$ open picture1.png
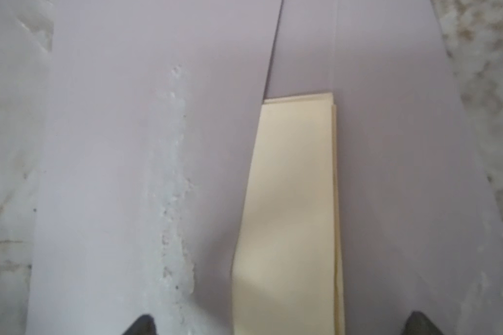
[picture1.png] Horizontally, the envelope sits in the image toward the left.
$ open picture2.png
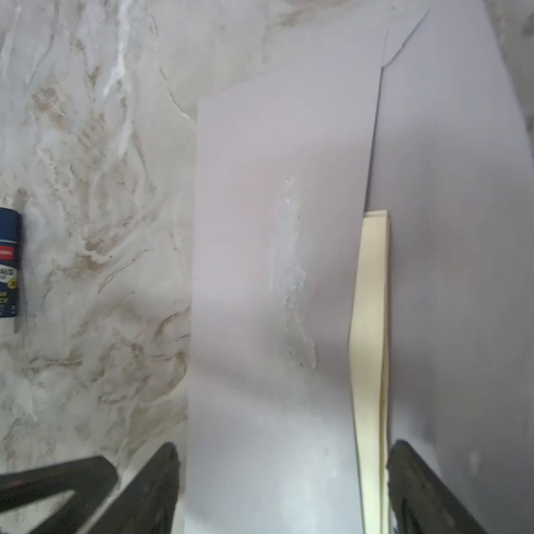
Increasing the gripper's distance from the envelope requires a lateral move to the left.
